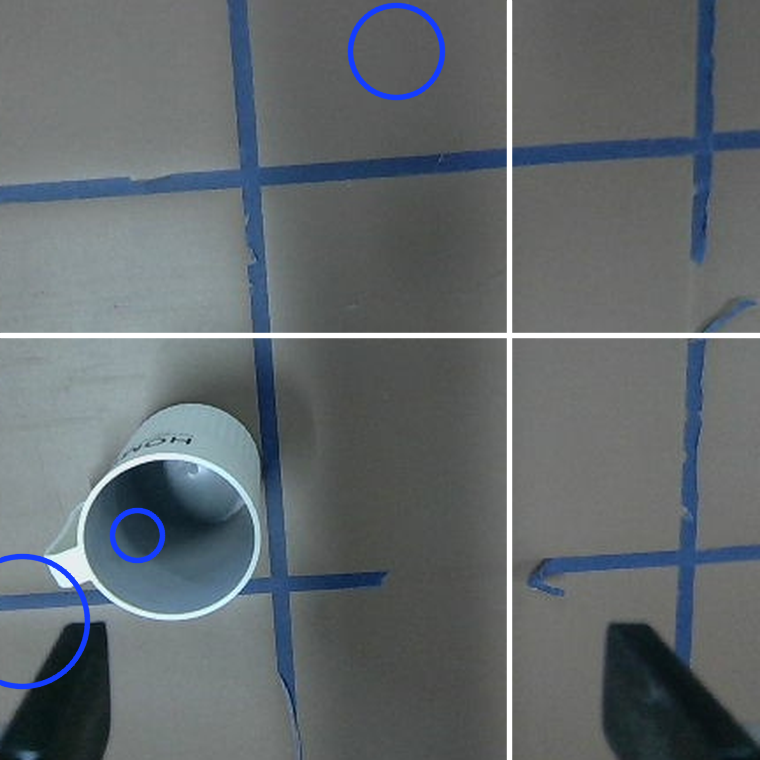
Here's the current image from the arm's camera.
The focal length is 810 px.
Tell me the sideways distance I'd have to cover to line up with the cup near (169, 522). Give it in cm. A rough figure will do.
8 cm left.
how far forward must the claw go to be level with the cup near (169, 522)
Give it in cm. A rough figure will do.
Roughly 30 cm.
